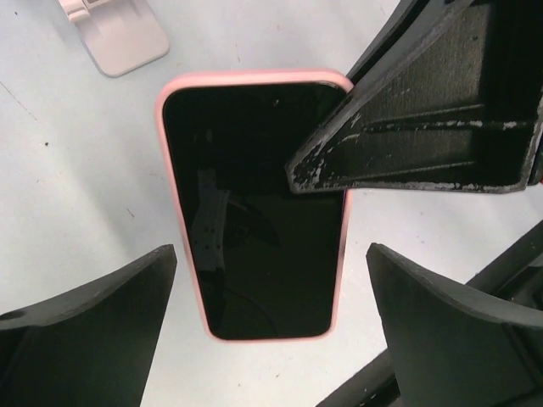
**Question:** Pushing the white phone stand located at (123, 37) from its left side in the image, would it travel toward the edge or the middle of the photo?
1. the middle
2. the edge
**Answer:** 1. the middle

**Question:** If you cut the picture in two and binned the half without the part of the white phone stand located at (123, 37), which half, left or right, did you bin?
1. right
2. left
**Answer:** 1. right

